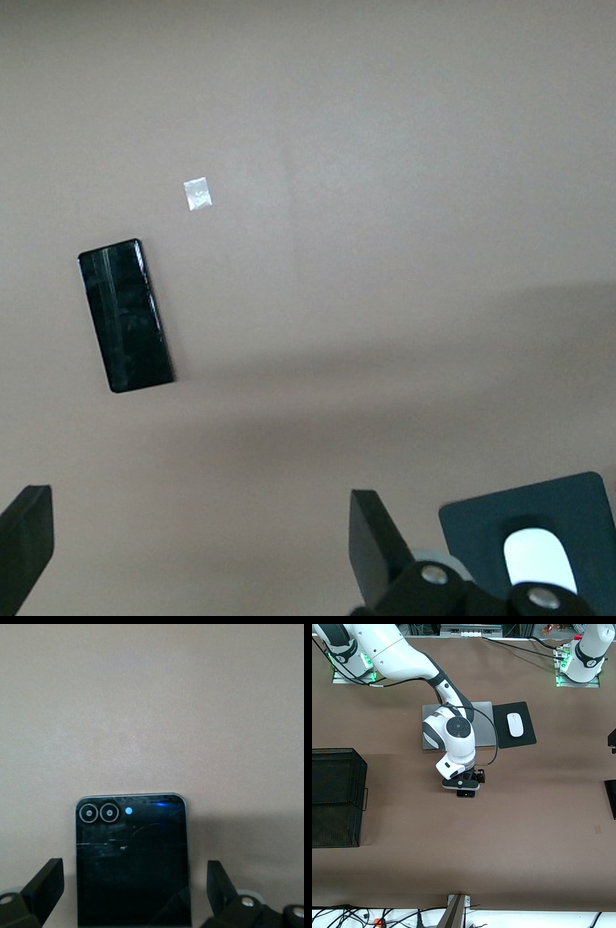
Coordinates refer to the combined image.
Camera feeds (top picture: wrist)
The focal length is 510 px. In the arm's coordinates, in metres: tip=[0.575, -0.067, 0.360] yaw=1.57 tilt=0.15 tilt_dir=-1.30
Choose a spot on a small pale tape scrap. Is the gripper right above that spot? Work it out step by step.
Small pale tape scrap: at (199, 194)
Where the gripper would land: (275, 322)
Gap right in the picture: about -0.076 m
Gap up in the picture: about 0.134 m
Picture right, in the arm's axes = (cos(yaw), sin(yaw)) = (cos(1.57), sin(1.57)) = (0.001, 1.000)
Picture up, in the arm's axes = (-sin(yaw), cos(yaw)) = (-1.000, 0.001)
Move = gap right * picture right + gap up * picture up = -0.076 * (0.001, 1.000) + 0.134 * (-1.000, 0.001) = (-0.134, -0.076) m
Goal = tip + move = (0.575, -0.067) + (-0.134, -0.076) = (0.441, -0.143) m
Distance to move = sqrt((-0.134)^2 + (-0.076)^2) = 0.154 m
Lined up (within 0.02 m)? 0.154 >= 0.02, so no
